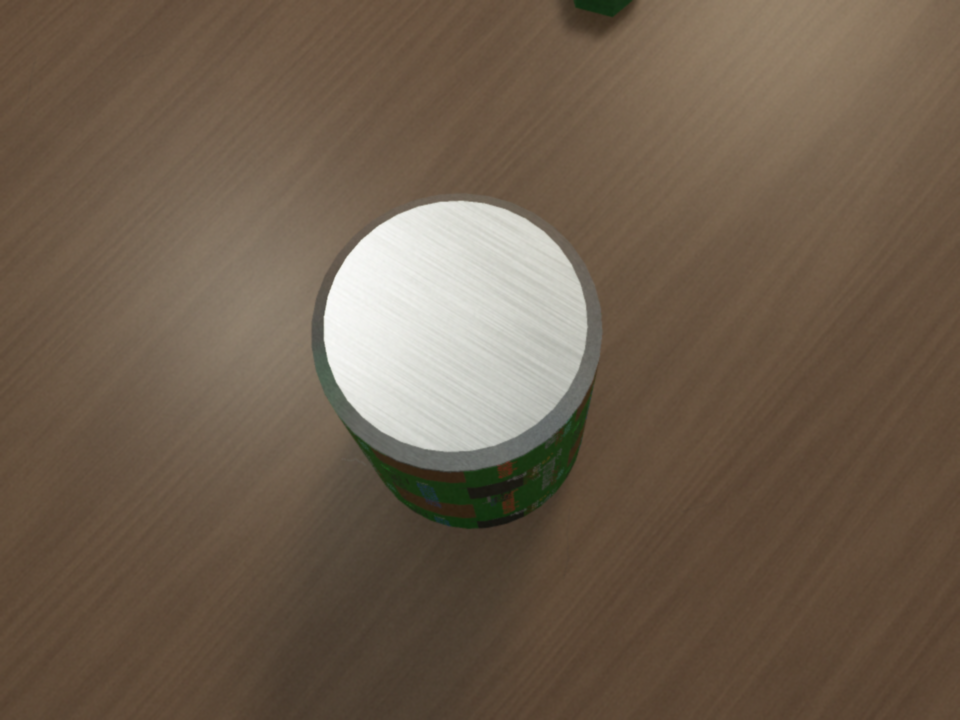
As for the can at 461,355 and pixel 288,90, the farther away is pixel 288,90.
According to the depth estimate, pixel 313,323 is two hundred eighty-nine millimetres from the camera.
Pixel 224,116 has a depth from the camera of four hundred twenty-six millimetres.
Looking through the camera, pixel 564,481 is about three hundred eighty-two millimetres away.
